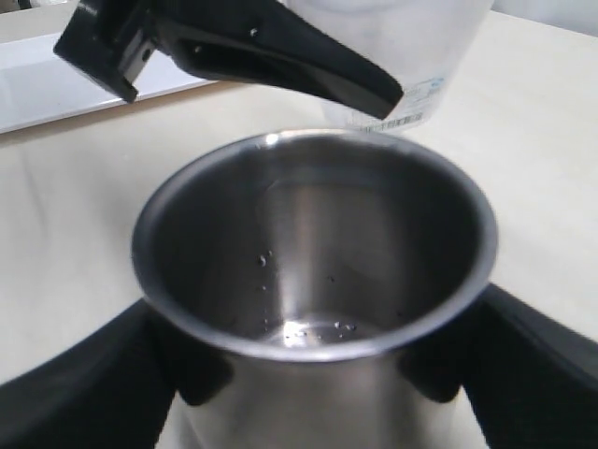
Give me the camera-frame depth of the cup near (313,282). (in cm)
15.1 cm, roughly.
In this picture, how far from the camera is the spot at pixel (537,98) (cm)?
Looks like 32.1 cm.
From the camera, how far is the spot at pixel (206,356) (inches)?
About 3.0 in from the camera.
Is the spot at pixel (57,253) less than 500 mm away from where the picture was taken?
Yes.
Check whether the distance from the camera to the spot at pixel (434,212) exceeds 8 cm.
Yes.
